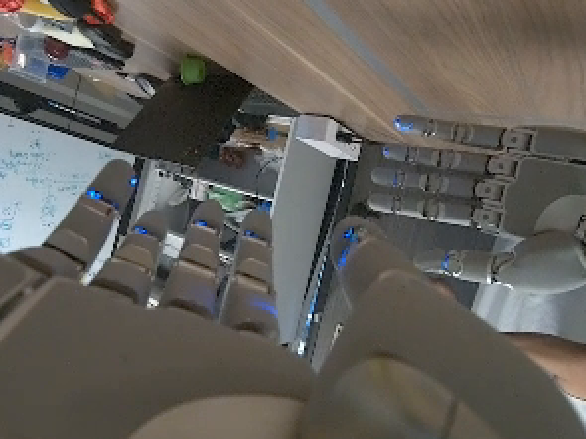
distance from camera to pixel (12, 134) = 1.38 m
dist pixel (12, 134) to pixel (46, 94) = 0.16 m
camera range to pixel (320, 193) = 1.52 m
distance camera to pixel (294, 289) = 1.55 m
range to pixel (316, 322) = 1.60 m
